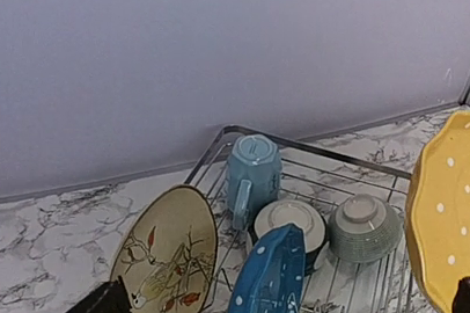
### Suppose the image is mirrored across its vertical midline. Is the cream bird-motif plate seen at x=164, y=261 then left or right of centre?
right

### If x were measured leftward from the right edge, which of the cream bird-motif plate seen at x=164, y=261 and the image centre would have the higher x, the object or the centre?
the object

